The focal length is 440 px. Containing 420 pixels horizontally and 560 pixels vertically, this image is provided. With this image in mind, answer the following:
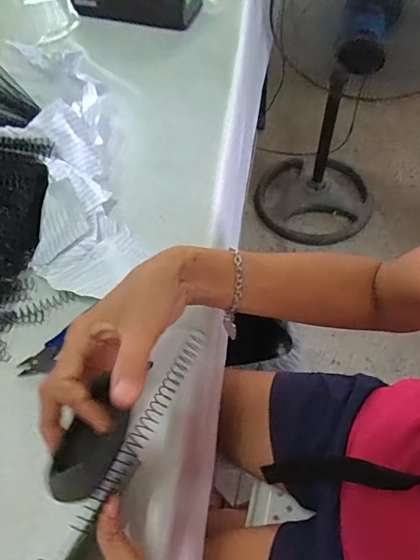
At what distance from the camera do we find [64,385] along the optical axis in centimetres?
29.0

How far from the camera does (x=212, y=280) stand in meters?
0.362

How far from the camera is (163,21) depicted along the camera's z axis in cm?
68.6

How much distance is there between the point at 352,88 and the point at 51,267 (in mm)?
823

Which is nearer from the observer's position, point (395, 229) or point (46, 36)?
point (46, 36)

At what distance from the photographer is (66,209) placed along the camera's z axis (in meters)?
0.472

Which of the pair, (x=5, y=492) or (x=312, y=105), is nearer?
(x=5, y=492)

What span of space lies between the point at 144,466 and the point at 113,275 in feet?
0.617

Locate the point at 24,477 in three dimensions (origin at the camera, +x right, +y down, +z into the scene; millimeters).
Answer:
(-156, 167, 376)

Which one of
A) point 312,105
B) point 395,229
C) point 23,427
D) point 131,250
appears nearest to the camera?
point 23,427

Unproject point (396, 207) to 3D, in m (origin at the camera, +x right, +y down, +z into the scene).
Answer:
(0.602, -0.232, 1.411)

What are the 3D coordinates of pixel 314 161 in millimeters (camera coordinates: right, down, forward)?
(367, -414, 1552)

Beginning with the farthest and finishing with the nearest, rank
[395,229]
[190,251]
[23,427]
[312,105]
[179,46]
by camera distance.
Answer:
[312,105], [395,229], [179,46], [23,427], [190,251]

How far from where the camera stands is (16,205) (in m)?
0.451

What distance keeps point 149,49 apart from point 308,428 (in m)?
0.582

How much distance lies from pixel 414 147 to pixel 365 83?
0.569 meters

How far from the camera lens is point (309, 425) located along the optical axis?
542 mm

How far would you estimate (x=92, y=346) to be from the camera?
31.0cm

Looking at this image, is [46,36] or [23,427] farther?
[46,36]

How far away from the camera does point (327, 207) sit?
139.3cm

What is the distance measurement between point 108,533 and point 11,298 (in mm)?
257

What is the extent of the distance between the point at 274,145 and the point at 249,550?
4.871 feet

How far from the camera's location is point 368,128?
141.5 centimetres
